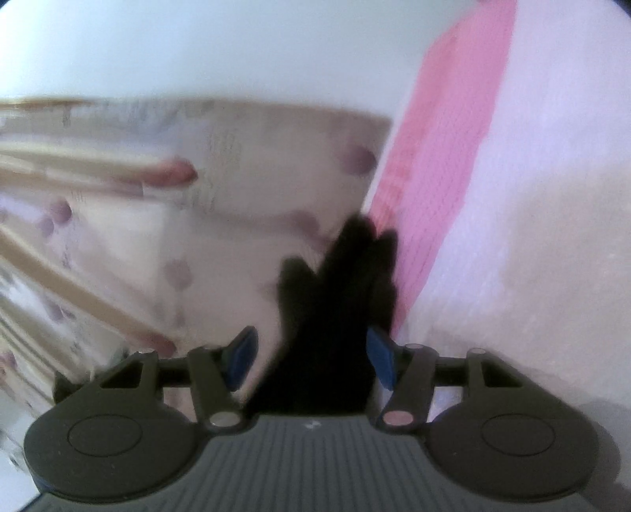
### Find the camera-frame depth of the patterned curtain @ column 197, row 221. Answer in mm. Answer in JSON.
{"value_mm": 586}

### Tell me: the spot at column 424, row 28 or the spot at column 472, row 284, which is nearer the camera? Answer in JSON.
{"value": "spot at column 472, row 284"}

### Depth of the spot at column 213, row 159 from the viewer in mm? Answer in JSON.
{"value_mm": 521}

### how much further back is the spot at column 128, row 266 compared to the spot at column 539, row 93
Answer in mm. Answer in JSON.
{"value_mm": 499}

